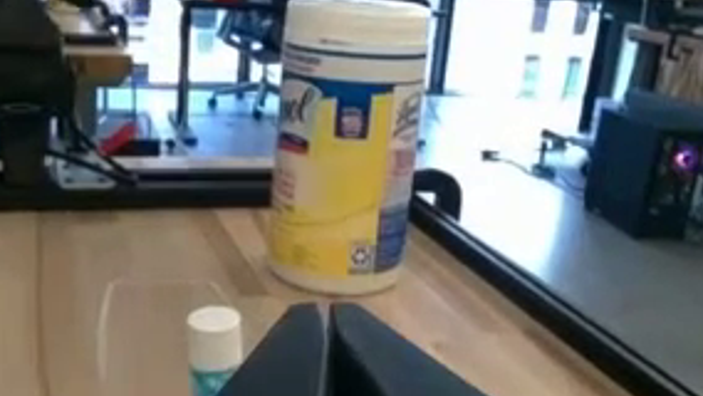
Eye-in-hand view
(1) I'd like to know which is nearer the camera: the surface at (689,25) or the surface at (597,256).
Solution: the surface at (597,256)
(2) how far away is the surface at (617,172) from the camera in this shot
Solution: 3.52 m, roughly.
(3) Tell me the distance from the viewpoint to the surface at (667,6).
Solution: 3.84 m.
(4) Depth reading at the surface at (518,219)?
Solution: 3.53 m from the camera.
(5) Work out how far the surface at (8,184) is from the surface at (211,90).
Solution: The distance is about 3.90 m.
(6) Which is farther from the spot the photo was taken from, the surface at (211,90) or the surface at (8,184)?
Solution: Farther: the surface at (211,90)
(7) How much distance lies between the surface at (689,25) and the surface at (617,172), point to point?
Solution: approx 0.79 m
